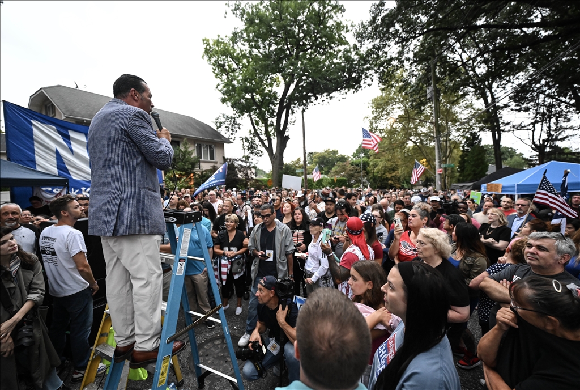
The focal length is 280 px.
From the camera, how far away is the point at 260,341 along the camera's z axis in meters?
2.92

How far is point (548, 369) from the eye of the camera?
1.63 meters

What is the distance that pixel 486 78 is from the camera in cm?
1612

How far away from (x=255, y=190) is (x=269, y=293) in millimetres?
20210

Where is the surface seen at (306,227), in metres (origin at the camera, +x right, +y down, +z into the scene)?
(0.38, 0.73, 6.41)

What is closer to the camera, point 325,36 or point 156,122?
point 156,122

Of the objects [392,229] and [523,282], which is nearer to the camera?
[523,282]

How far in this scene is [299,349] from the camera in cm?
109

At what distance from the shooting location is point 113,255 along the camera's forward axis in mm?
1876

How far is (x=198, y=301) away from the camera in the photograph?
15.9ft

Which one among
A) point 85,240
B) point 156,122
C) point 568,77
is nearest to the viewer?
point 156,122

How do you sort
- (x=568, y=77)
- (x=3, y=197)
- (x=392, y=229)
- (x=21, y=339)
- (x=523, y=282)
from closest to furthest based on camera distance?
1. (x=523, y=282)
2. (x=21, y=339)
3. (x=392, y=229)
4. (x=568, y=77)
5. (x=3, y=197)

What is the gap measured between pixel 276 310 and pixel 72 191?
7257 mm

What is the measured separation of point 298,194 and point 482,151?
110ft

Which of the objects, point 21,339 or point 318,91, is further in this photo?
point 318,91

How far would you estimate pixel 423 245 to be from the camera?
3090 mm

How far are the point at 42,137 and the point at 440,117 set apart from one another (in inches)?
1262

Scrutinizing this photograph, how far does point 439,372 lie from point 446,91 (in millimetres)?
21832

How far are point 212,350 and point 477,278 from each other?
3.48 metres

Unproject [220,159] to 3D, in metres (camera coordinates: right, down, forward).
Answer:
(-8.66, -4.49, 35.03)

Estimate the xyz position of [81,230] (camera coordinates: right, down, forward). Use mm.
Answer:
(-2762, 470, 3725)

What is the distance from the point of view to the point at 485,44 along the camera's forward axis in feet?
46.3

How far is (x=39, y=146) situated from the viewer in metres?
6.86
